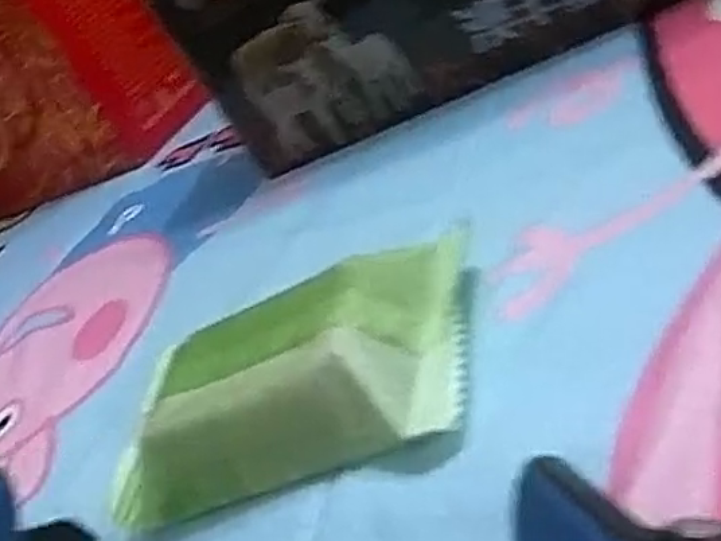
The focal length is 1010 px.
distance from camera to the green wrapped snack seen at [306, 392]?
194 mm
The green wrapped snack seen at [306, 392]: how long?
75 mm
